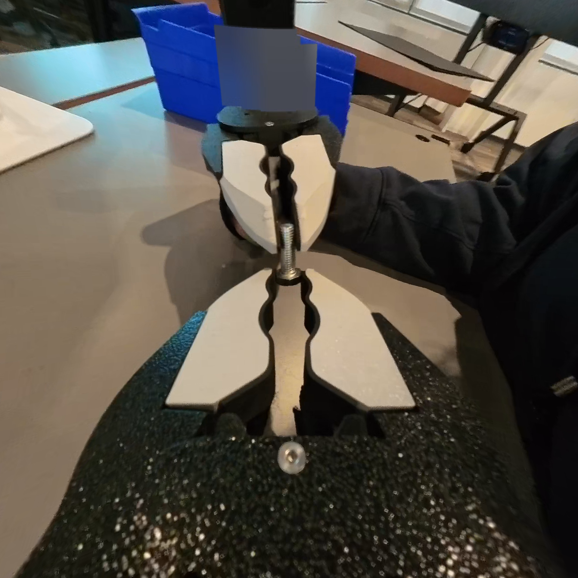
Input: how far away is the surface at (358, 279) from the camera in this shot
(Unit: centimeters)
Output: Roughly 25 centimeters
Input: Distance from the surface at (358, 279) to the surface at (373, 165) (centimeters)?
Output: Roughly 28 centimeters
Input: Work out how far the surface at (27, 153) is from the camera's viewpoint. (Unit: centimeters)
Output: Roughly 25 centimeters
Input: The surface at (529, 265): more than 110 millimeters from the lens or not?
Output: Yes
